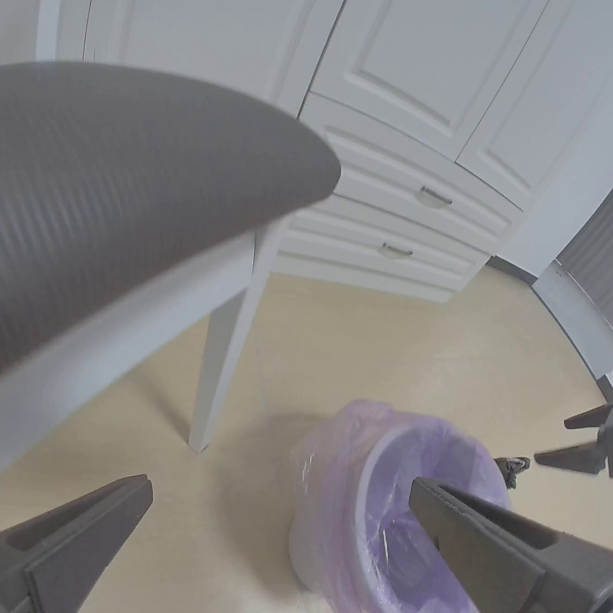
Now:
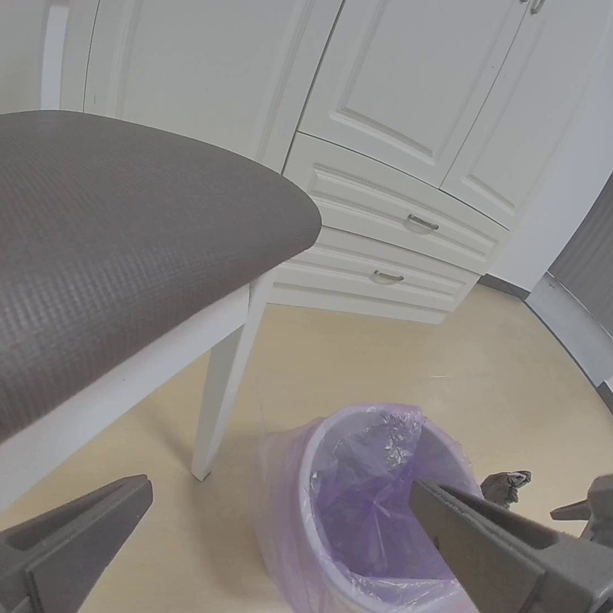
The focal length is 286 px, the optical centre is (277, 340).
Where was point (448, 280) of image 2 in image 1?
[458, 258]
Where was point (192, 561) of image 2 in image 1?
[187, 535]
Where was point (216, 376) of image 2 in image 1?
[215, 345]
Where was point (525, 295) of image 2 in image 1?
[532, 281]
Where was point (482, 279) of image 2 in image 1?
[491, 260]
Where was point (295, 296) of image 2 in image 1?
[300, 266]
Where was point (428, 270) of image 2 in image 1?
[438, 246]
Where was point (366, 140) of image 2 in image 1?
[382, 106]
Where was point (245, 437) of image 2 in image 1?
[245, 410]
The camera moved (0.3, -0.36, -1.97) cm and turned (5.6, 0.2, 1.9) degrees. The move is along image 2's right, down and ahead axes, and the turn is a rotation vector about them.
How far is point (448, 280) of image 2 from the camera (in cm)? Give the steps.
In image 1: (458, 258)
Lens distortion: too large to triangulate
Estimated depth ≈ 85.6 cm
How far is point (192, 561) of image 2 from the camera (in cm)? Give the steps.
In image 1: (187, 535)
Lens distortion: too large to triangulate
Estimated depth ≈ 33.8 cm
